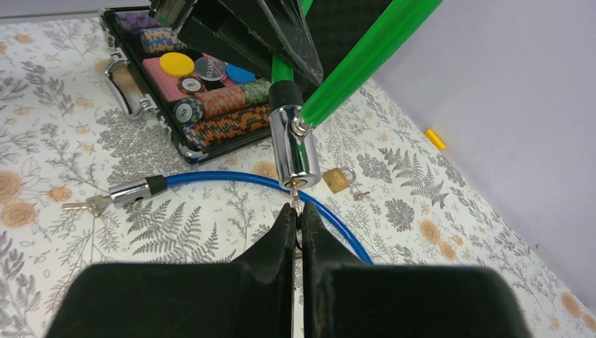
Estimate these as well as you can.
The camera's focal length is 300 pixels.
Find the depth of point 64,71. A rough figure will do.
Answer: About 42 centimeters
Which of these two is further from the camera: point 40,229, point 367,51?
Answer: Point 40,229
Tell me the distance from the viewpoint to point 372,65. A rough figure will do.
Answer: About 11 centimeters
